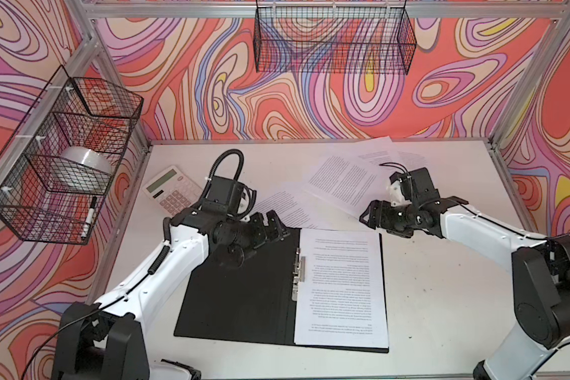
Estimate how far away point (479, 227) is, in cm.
59.7
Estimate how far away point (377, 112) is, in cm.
120.6
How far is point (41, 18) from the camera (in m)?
0.794
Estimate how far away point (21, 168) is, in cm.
68.0
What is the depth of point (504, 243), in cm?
54.0
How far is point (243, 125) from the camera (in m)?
1.225
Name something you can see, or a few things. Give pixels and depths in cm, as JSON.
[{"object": "metal folder clip mechanism", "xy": [300, 272], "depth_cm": 92.1}, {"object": "white tape roll", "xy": [96, 159], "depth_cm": 75.1}]
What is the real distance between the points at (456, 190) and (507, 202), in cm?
15.0
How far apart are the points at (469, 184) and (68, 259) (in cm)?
111.4
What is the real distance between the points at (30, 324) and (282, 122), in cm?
83.3
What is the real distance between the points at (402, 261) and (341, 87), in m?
0.544
